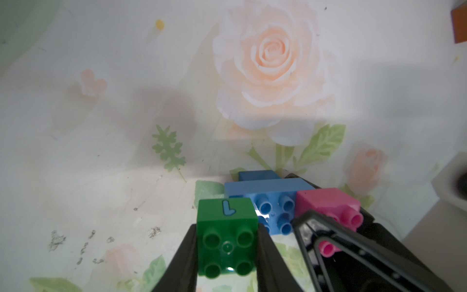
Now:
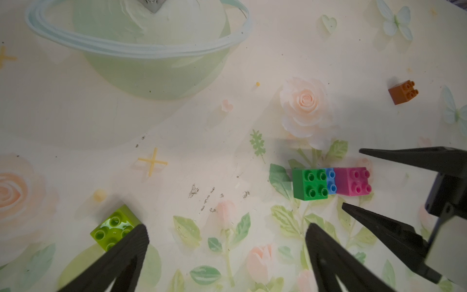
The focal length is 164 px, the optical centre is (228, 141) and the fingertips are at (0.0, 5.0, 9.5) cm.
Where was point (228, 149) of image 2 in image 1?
[111, 166]
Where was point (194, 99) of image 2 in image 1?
[12, 76]
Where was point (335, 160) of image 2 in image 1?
[317, 160]
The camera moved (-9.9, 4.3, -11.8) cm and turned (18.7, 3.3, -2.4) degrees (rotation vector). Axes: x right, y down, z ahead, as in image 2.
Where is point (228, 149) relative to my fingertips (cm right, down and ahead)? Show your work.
In image 1: (111, 166)
Lens distortion: small
With the camera's turn undone = (111, 166) rotated by (-18.7, -3.3, 2.4) degrees = (79, 222)
Shift in x = 79 - 228 = -149 px
Pixels from centre = 79 - 228 = -149 px
Depth = (focal length × move right - pixels from centre × move ahead) / shift = (164 × (-9.9) - (-149) × (-11.8)) / (-149) = (-1623.6 - 1758.2) / (-149) = -3381.8 / (-149) = 22.7 cm
Right of the camera = (x - centre x) × depth / focal length = (228 - 228) × 22.7 / 164 = 0.0 cm
Down from the camera = (y - centre y) × depth / focal length = (149 - 141) × 22.7 / 164 = 1.1 cm
From the fingertips = (right, down, depth) - fingertips = (0.0, 1.1, 22.7) - (0.0, 5.0, 9.5) = (0.0, -3.9, 13.2) cm
Between the fingers? no
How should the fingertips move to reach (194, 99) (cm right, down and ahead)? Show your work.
In image 1: (12, 76)
Lens distortion: small
With the camera's turn undone = (12, 76) rotated by (-18.7, -3.3, 2.4) degrees = (6, 121)
Shift in x = 6 - 194 = -188 px
Pixels from centre = 6 - 228 = -222 px
Depth = (focal length × move right - pixels from centre × move ahead) / shift = (164 × (-9.9) - (-222) × (-11.8)) / (-188) = (-1623.6 - 2619.6) / (-188) = -4243.2 / (-188) = 22.6 cm
Right of the camera ≈ -4.7 cm
Down from the camera ≈ -5.4 cm
From the fingertips = (right, down, depth) - fingertips = (-4.7, -5.4, 22.6) - (0.0, 5.0, 9.5) = (-4.7, -10.4, 13.1) cm
Between the fingers? no
